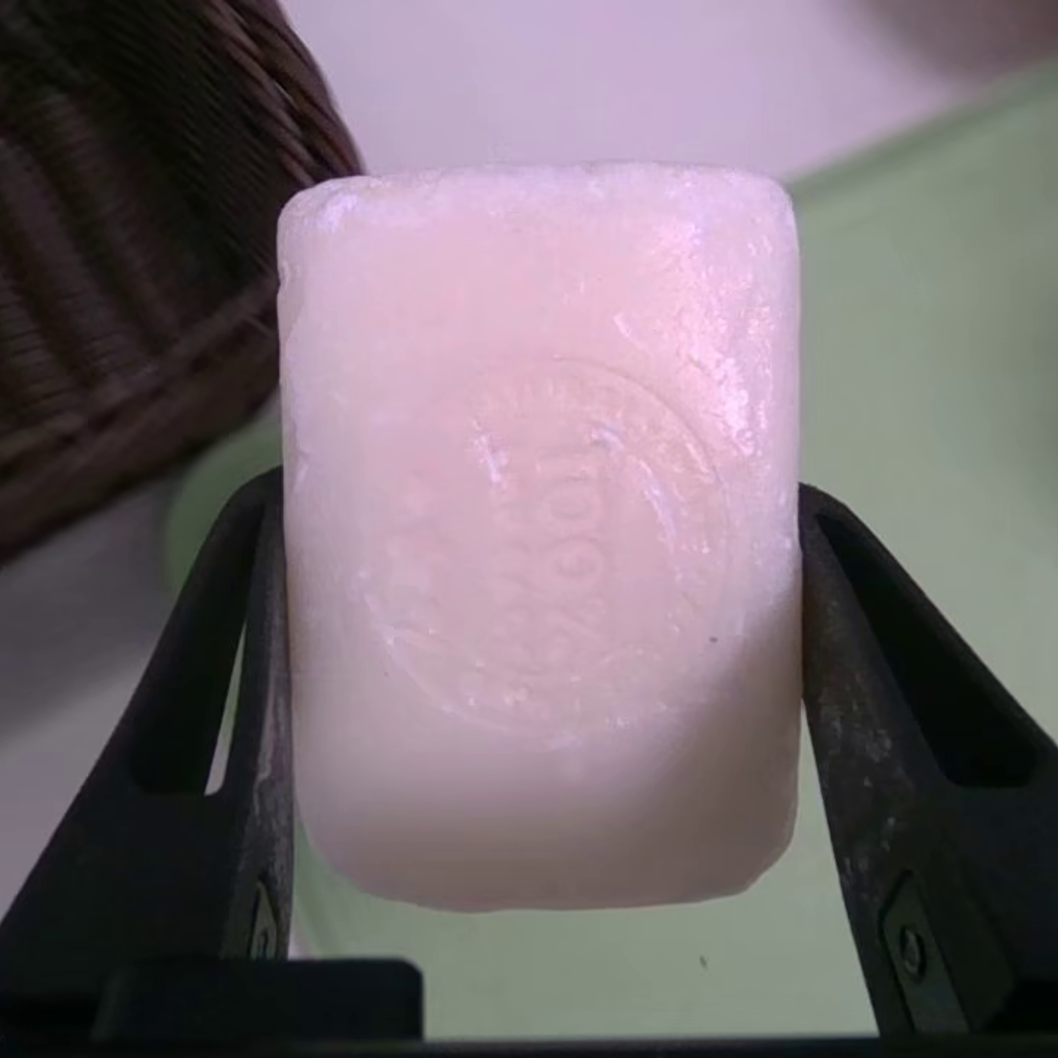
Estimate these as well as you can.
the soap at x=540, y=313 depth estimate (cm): 10.9
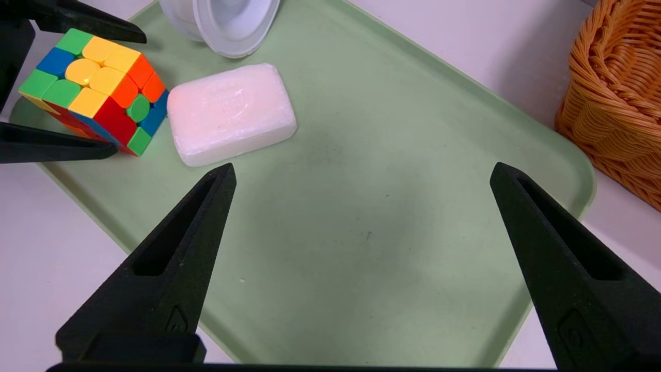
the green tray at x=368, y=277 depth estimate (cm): 22.7
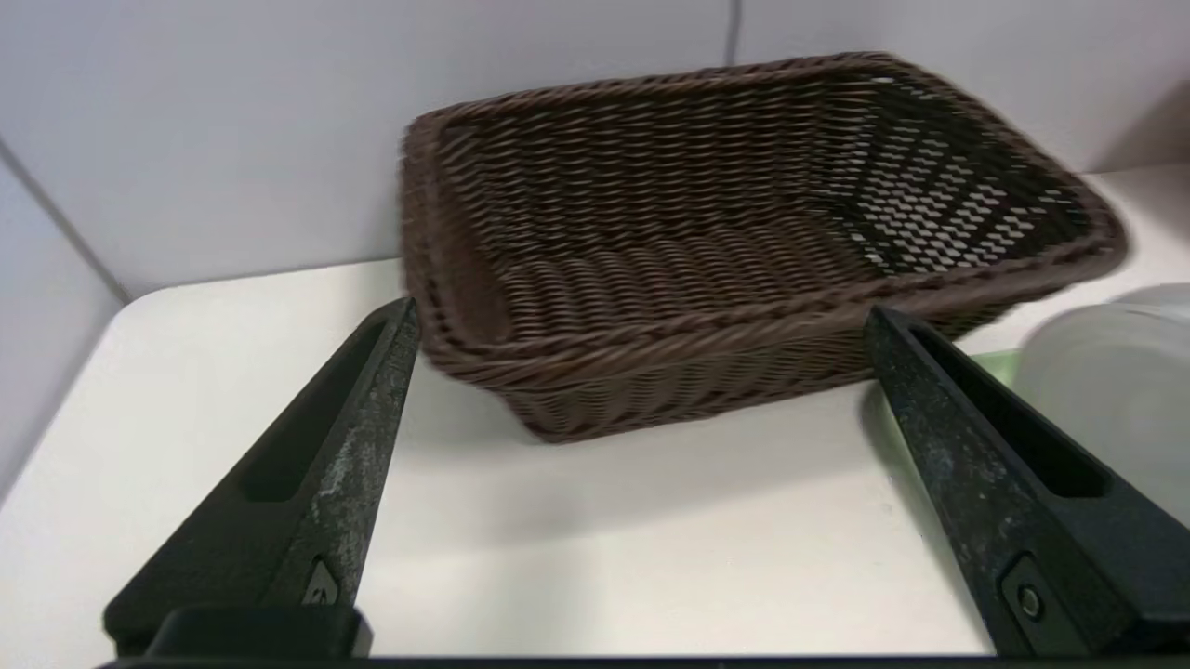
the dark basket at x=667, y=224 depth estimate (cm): 38.7
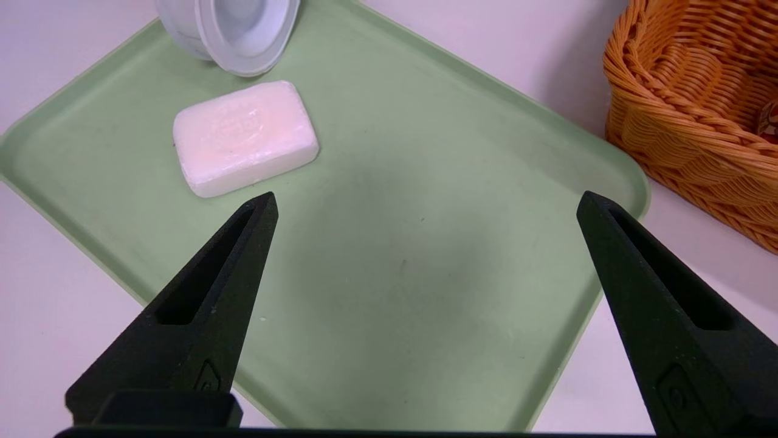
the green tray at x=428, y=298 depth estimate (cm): 24.3
